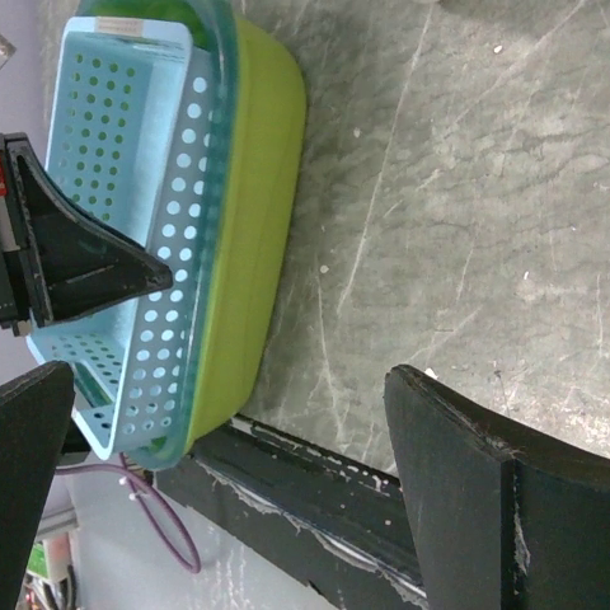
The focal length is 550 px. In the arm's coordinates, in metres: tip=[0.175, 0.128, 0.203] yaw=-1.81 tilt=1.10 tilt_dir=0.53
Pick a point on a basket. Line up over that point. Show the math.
Basket: at (151, 115)
Where the gripper would land: (570, 299)
Error right in the picture ~ -0.389 m
Error up in the picture ~ 0.132 m
Picture right, in the arm's axes = (cos(yaw), sin(yaw)) = (cos(-1.81), sin(-1.81)) = (-0.237, -0.972)
Picture up, in the arm's axes = (-sin(yaw), cos(yaw)) = (0.972, -0.237)
Move = error right * picture right + error up * picture up = -0.389 * (-0.237, -0.972) + 0.132 * (0.972, -0.237) = (0.220, 0.347) m
Target = tip + move = (0.175, 0.128) + (0.220, 0.347) = (0.395, 0.475) m
Distance to move = sqrt(0.220**2 + 0.347**2) = 0.411 m
Lined up to begin with (within 0.02 m)? 0.411 >= 0.02, so no
